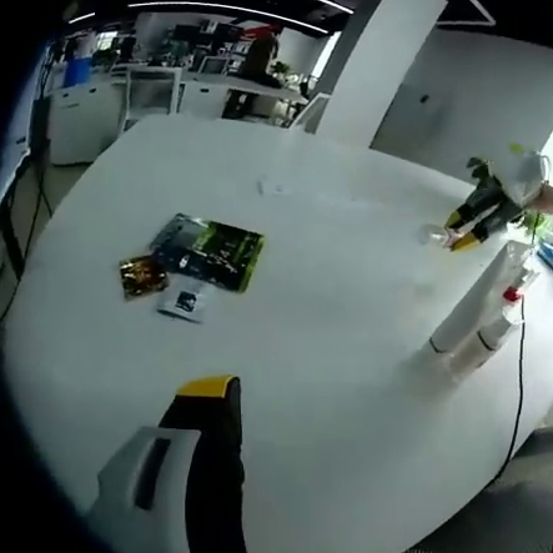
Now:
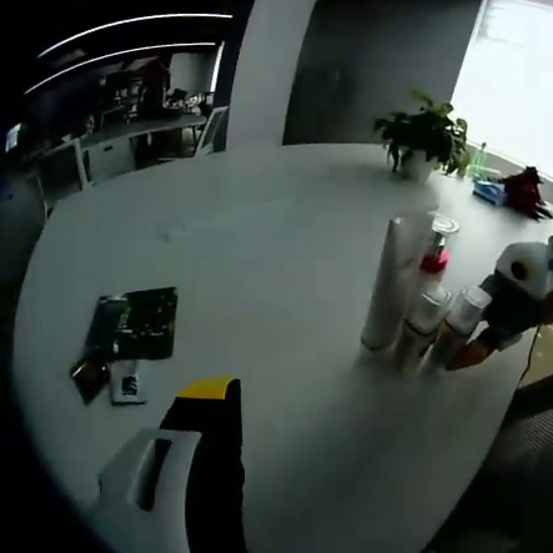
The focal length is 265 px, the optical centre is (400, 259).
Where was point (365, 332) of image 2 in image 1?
[436, 333]
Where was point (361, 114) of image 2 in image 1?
[450, 145]
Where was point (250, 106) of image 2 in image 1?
[348, 103]
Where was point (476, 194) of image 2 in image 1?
[539, 254]
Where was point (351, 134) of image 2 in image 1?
[435, 162]
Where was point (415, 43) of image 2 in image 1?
[516, 92]
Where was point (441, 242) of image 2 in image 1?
[524, 278]
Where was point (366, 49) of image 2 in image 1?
[470, 85]
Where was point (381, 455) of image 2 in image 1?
[415, 443]
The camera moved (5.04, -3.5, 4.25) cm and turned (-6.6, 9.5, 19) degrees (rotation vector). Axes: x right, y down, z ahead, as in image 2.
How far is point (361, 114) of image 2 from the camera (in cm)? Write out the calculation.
Same point in image 1: (450, 145)
Lens distortion: too large to triangulate
Depth by eye ≈ 270.1 cm
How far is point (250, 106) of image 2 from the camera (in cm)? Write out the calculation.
Same point in image 1: (348, 103)
Lens distortion: too large to triangulate
Depth by eye ≈ 205.4 cm
